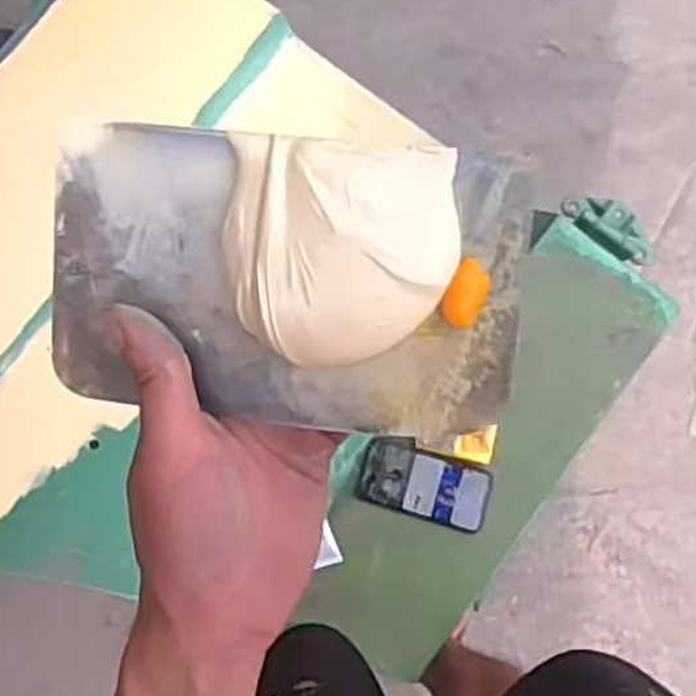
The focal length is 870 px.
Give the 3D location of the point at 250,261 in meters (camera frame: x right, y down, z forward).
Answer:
(-0.034, -0.030, 0.297)

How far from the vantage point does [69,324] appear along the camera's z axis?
31.5 centimetres

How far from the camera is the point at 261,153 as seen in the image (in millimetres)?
295

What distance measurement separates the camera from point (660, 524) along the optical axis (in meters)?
1.331

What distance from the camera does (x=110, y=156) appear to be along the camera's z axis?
300 mm

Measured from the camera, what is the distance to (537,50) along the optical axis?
4.488ft

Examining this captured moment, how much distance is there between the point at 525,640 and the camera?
1282mm

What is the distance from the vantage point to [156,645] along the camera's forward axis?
1.031 ft

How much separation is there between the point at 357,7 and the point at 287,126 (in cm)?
42.2

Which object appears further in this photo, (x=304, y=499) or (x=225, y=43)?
(x=225, y=43)

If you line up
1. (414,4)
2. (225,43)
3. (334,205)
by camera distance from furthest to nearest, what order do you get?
(414,4)
(225,43)
(334,205)

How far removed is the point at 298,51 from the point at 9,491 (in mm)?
644

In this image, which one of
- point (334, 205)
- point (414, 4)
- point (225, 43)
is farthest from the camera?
point (414, 4)

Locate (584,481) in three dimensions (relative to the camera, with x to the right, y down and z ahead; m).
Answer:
(0.342, 0.192, 1.324)

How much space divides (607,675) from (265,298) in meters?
0.623

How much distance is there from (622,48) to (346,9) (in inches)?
17.57

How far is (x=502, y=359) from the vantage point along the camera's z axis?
0.320m

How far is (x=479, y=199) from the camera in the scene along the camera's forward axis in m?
0.307

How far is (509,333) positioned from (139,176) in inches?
5.68

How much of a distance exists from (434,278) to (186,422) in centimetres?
10.0

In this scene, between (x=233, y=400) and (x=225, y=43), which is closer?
(x=233, y=400)

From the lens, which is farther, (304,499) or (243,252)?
(304,499)

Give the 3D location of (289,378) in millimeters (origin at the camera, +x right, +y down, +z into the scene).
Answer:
(-22, 11, 321)
